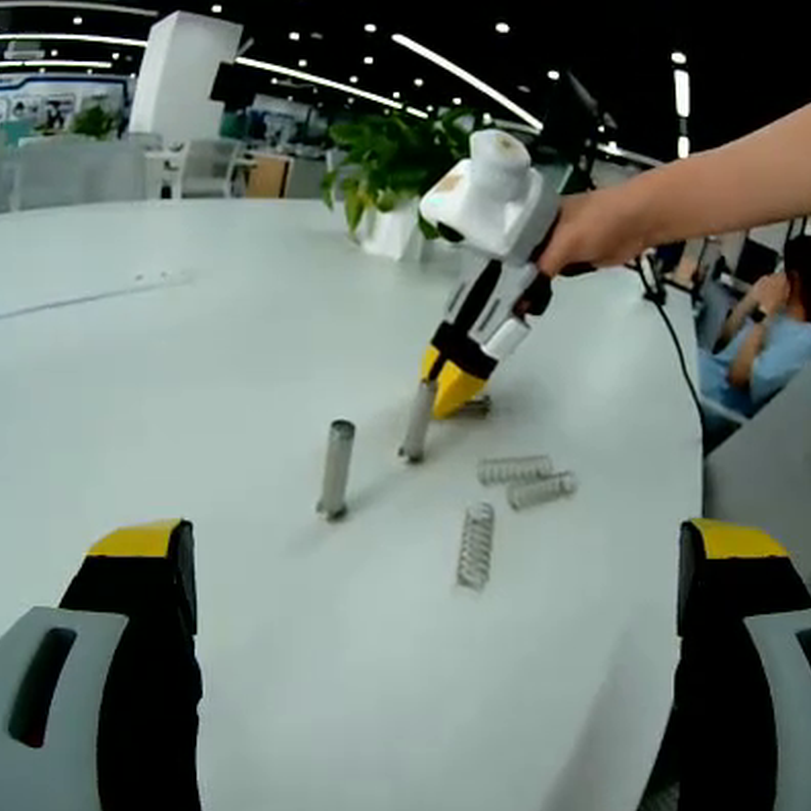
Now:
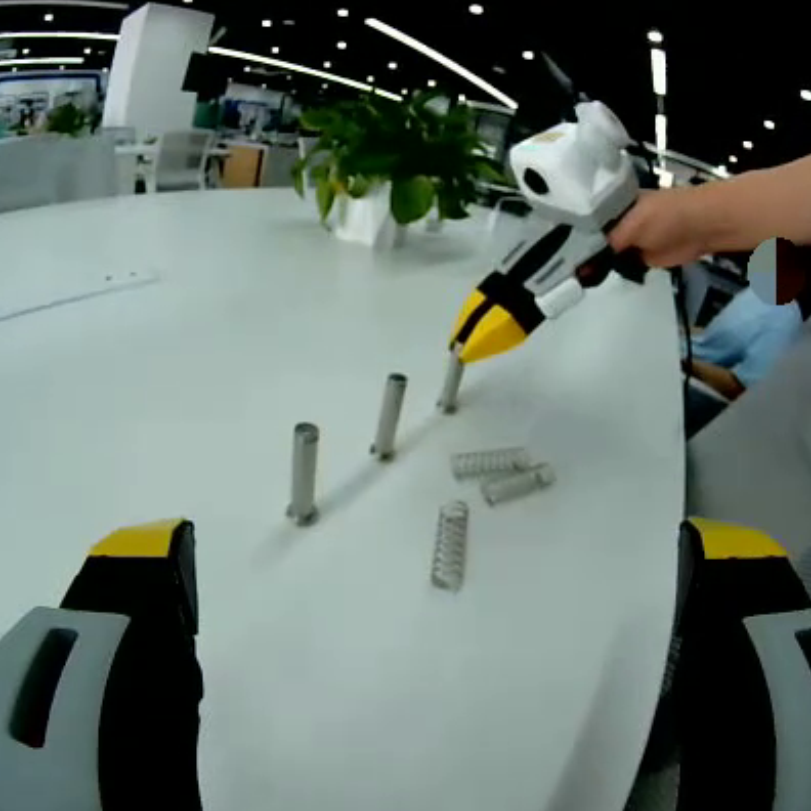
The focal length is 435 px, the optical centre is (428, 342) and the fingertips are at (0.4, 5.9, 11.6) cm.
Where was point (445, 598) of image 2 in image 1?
[468, 598]
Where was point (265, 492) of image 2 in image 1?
[290, 491]
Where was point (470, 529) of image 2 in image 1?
[495, 531]
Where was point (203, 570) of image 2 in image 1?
[205, 569]
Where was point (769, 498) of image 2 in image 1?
[783, 511]
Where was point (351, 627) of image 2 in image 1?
[376, 622]
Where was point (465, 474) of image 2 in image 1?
[491, 479]
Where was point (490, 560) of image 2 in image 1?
[513, 563]
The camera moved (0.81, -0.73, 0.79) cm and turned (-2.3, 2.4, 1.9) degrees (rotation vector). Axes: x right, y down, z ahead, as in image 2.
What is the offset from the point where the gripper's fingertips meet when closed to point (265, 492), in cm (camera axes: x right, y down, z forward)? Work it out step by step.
Same point in image 1: (290, 491)
Lens distortion: too large to triangulate
Depth ~ 21.8 cm
Right of the camera ~ -9.0 cm
Down from the camera ~ 8.3 cm
From the fingertips = (right, down, depth) - fingertips = (-9.0, 8.3, 21.8) - (0.4, 5.9, 11.6) = (-9.4, 2.4, 10.2) cm
Between the fingers? no
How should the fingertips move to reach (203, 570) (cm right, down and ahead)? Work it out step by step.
Same point in image 1: (205, 569)
Lens distortion: too large to triangulate
Depth ~ 16.1 cm
Right of the camera ~ -10.4 cm
Down from the camera ~ 10.6 cm
From the fingertips = (right, down, depth) - fingertips = (-10.4, 10.6, 16.1) - (0.4, 5.9, 11.6) = (-10.8, 4.7, 4.5) cm
Between the fingers? no
